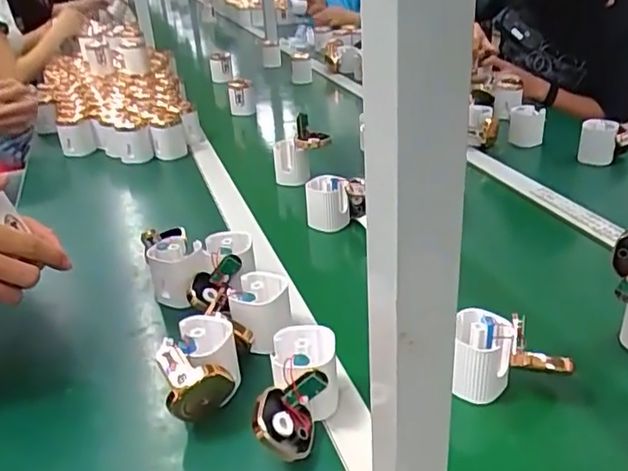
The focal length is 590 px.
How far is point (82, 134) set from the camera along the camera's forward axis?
4.059 ft

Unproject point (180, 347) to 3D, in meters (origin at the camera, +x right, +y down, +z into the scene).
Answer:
(-0.115, 0.096, 0.515)

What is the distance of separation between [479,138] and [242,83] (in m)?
0.697

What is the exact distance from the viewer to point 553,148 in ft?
3.475

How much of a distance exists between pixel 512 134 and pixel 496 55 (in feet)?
1.464

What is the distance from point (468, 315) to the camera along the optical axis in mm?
539

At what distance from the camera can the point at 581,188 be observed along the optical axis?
1.035m

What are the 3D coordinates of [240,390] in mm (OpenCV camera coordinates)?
(-69, 146, 559)

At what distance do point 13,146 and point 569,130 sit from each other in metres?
1.811

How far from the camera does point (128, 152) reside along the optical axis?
3.844 ft

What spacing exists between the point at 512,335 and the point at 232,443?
26.1 centimetres

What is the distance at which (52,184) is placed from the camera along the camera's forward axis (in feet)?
4.418

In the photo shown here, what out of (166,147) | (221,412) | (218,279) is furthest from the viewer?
(166,147)

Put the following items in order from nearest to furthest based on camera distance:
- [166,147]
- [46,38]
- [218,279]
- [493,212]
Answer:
[218,279] < [493,212] < [166,147] < [46,38]

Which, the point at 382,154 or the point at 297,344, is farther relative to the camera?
the point at 382,154

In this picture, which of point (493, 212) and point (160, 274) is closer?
point (160, 274)

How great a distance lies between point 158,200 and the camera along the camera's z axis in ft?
3.867

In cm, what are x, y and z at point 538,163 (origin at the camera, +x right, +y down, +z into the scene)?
(41.9, -13.5, 108.0)

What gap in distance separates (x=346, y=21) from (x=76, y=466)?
1.870 metres

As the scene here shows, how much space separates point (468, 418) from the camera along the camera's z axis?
0.526 m

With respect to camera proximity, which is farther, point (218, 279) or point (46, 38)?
point (46, 38)

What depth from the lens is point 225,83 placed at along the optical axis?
1.797m

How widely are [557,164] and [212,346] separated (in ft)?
2.521
